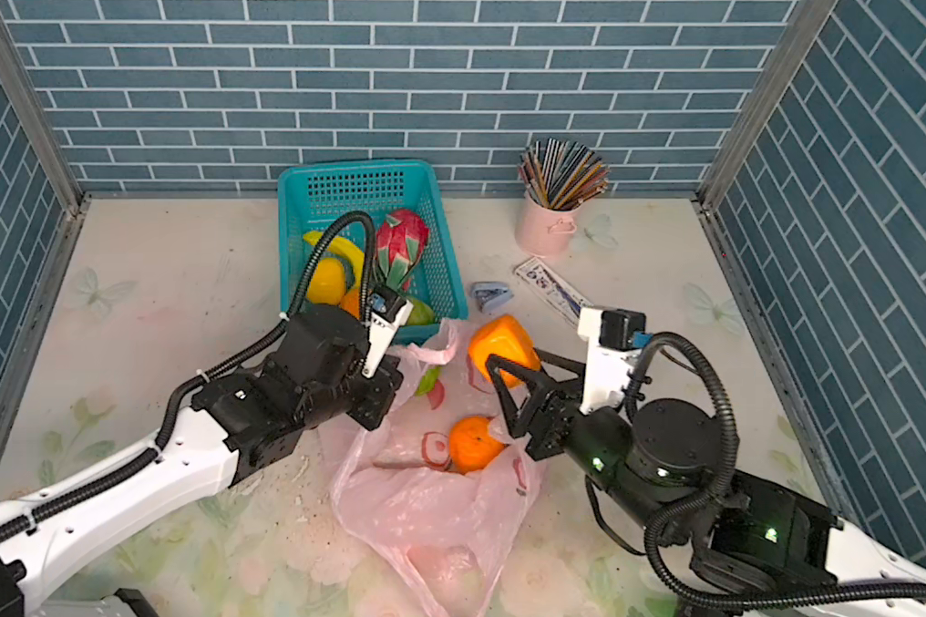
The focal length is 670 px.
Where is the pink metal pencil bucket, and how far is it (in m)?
(543, 231), 1.091 m
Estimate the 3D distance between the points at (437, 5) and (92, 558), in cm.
82.7
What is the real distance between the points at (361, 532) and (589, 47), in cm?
77.8
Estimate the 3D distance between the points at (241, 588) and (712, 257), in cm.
92.4
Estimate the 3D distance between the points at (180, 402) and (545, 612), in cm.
53.5
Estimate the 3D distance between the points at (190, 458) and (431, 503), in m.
0.345
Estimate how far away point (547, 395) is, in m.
0.575
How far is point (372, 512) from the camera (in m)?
0.767
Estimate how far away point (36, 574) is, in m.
0.423
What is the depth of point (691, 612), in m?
0.678
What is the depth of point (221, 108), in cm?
112.7
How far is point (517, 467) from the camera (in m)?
0.793
